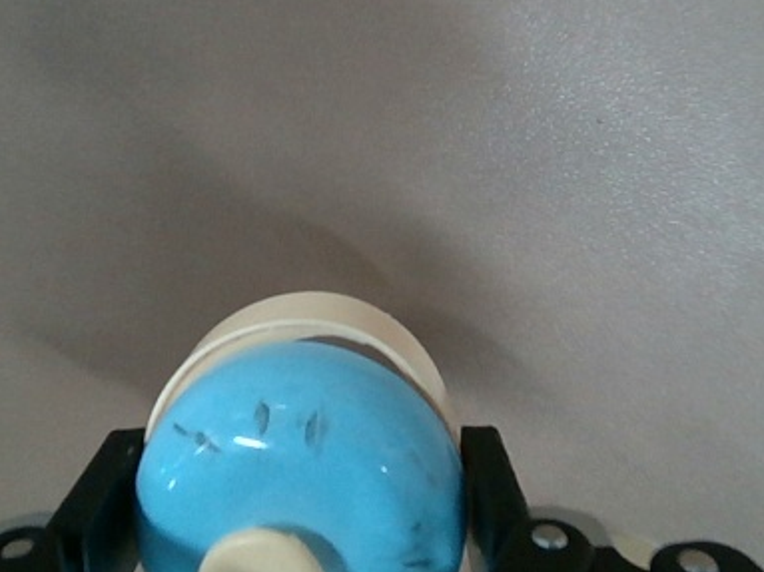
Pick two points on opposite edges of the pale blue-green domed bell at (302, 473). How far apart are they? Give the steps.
Actual size: about 5.4 cm
Endpoints: (138, 478), (459, 469)
Size in the image = sqrt((459 - 138)^2 + (478 - 469)^2) = 321 px
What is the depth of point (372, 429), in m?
0.123
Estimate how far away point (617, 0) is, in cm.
17.2
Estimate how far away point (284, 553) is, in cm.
11.3
